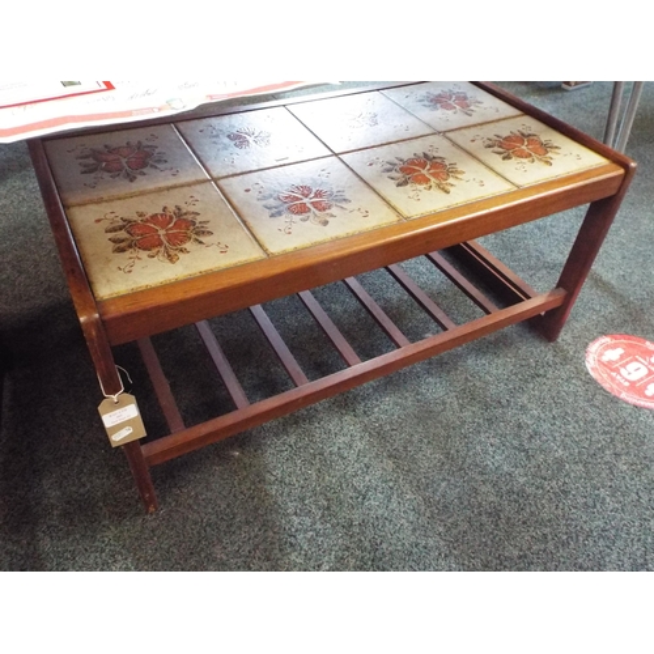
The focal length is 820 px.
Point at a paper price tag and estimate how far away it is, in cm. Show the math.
Position in the image: (122, 419)
Edges: (118, 395), (128, 441)
Apparent size = sqrt((128 - 118)**2 + (441 - 395)**2) = 47 px
Real size ~ 6.4 cm
Depth = focal length * real size / apparent size = 820 * 6.4 / 47 = 111.7 cm
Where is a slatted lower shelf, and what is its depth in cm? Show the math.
Position in the image: (347, 353)
Edges: (143, 447), (563, 291)
Apparent size = sqrt((563 - 143)**2 + (447 - 291)**2) = 448 px
Real size ~ 77.8 cm
Depth = focal length * real size / apparent size = 820 * 77.8 / 448 = 142.4 cm
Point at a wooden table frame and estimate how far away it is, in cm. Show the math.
Position in the image: (327, 271)
Edges: (92, 355), (615, 213)
Apparent size = sqrt((615 - 92)**2 + (355 - 213)**2) = 542 px
Real size ~ 81.1 cm
Depth = focal length * real size / apparent size = 820 * 81.1 / 542 = 122.7 cm
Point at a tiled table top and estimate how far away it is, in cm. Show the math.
Position in the image: (292, 177)
Edges: (68, 216), (602, 157)
Apparent size = sqrt((602 - 68)**2 + (216 - 157)**2) = 537 px
Real size ~ 82.8 cm
Depth = focal length * real size / apparent size = 820 * 82.8 / 537 = 126.4 cm
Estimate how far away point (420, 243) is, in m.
1.188
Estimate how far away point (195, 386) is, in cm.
149.4
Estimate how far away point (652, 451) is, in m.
1.425
